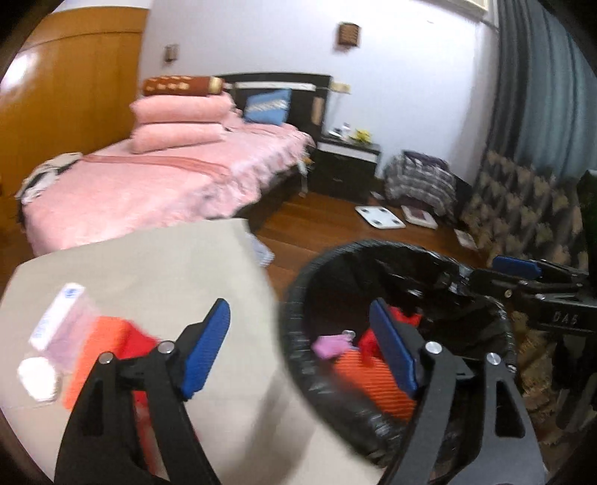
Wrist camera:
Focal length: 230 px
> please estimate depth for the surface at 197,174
78 cm
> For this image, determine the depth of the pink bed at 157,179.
71 cm
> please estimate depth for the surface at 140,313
22 cm
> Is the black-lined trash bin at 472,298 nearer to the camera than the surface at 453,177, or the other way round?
The black-lined trash bin at 472,298
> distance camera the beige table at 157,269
28 cm
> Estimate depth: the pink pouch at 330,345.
30 cm
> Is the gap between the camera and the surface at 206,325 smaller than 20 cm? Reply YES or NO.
YES
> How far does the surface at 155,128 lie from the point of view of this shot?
100 cm
